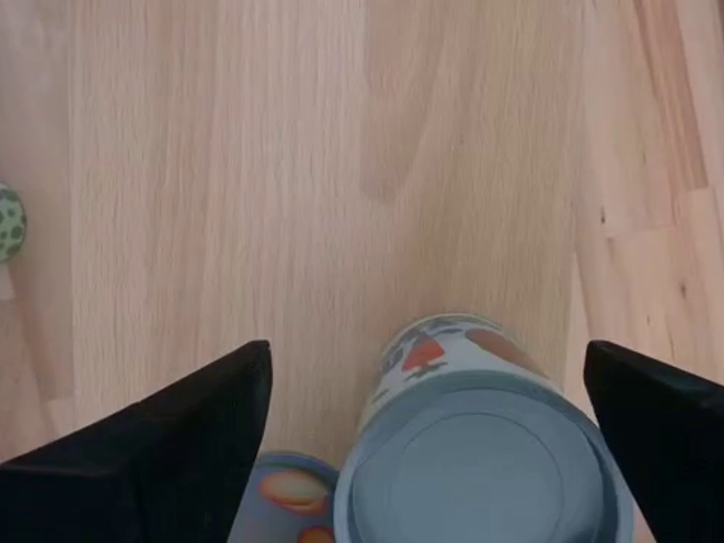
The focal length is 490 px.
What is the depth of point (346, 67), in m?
0.181
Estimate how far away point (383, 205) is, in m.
0.184
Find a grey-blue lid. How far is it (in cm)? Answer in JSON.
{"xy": [486, 474], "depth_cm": 10.8}
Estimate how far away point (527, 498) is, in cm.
10.8
